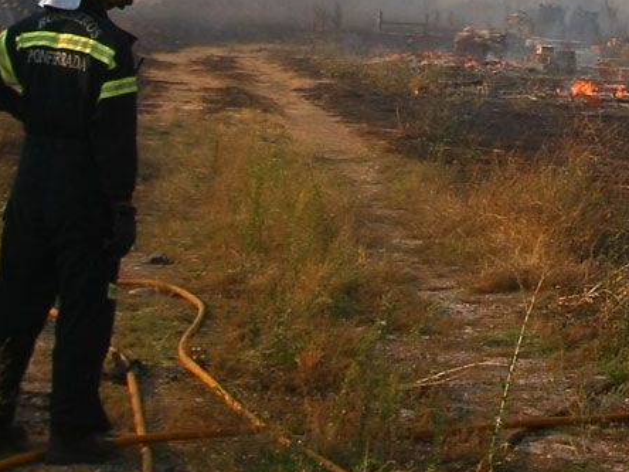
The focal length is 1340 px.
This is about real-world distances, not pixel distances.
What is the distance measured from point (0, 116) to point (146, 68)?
15323mm

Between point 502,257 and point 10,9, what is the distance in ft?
75.2

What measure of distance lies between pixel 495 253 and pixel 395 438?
3904 mm

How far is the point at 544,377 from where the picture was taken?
259 inches

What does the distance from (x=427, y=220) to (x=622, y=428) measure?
5.02 meters

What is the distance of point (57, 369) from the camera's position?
5.04m

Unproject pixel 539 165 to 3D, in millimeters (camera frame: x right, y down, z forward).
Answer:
(1995, -628, 11801)

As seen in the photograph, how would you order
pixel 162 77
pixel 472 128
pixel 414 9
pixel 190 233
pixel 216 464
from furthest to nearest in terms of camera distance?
1. pixel 414 9
2. pixel 162 77
3. pixel 472 128
4. pixel 190 233
5. pixel 216 464

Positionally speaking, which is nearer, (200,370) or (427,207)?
(200,370)

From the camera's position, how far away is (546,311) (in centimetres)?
769

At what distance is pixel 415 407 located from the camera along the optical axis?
587 cm

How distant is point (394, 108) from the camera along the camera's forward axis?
2156cm

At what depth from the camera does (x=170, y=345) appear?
6.88 metres

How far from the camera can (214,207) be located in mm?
10371

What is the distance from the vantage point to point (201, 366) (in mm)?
6400

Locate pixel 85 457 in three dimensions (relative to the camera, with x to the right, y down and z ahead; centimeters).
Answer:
(-84, 81, 504)

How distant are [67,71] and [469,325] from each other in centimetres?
341

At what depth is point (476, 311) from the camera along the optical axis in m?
7.97

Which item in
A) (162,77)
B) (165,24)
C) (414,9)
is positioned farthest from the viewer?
(414,9)

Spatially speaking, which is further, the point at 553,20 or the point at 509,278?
the point at 553,20

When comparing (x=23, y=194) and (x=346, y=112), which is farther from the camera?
(x=346, y=112)

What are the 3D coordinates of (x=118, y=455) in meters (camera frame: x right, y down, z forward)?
(-0.74, 0.83, 5.16)

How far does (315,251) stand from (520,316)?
4.63ft
